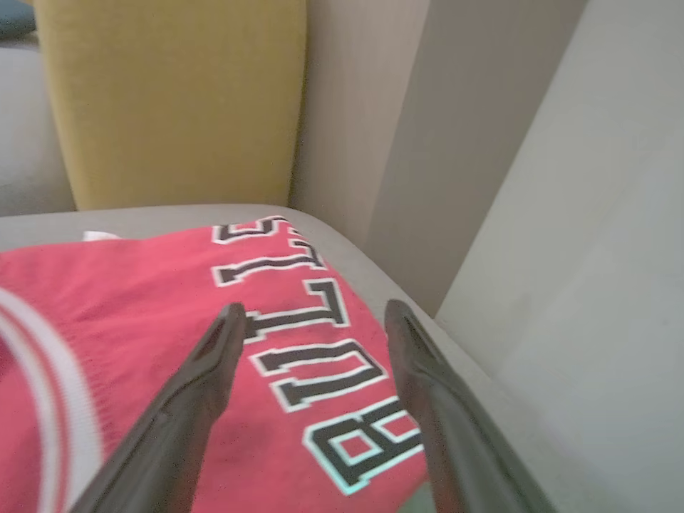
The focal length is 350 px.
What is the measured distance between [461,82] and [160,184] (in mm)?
389

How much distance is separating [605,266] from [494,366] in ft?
0.776

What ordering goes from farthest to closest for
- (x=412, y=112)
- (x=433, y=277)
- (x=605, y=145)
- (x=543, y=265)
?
(x=433, y=277)
(x=543, y=265)
(x=605, y=145)
(x=412, y=112)

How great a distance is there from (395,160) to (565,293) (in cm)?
30.8

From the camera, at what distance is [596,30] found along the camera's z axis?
45.6 cm

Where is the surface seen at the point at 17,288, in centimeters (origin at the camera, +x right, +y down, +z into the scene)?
(-13.2, 1.3, 12.7)

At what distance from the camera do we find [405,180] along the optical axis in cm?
46.3

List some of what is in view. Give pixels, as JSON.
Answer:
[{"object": "garment", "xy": [66, 320]}]

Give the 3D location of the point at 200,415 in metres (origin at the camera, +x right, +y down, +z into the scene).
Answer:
(-0.030, 0.034, 0.069)

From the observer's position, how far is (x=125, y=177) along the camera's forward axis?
422 millimetres

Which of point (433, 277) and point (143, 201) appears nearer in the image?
point (143, 201)

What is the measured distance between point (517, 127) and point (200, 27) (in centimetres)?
43.3

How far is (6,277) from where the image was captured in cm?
12.7

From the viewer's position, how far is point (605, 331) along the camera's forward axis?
0.469 meters

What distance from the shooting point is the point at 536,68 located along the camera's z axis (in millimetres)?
483

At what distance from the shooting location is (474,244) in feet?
2.021

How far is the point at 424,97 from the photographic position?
40.7cm

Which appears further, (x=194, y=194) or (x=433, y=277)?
(x=433, y=277)
